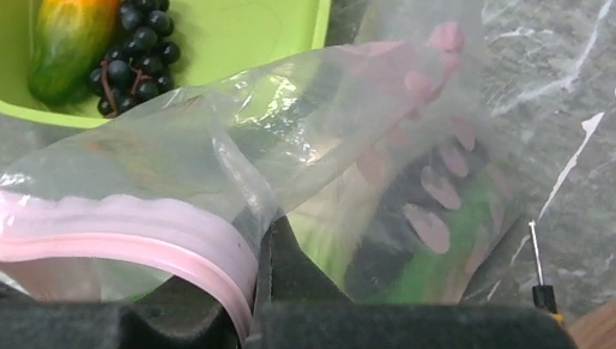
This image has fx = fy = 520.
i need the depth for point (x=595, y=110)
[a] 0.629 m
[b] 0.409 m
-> [b]
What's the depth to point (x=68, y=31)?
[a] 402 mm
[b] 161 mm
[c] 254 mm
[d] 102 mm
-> [a]
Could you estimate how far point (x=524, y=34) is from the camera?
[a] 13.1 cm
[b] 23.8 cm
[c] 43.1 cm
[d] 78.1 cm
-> [c]
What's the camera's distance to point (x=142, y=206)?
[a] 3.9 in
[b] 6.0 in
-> [a]
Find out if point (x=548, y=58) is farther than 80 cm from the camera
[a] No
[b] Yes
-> [a]
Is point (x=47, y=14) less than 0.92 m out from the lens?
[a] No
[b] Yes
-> [b]
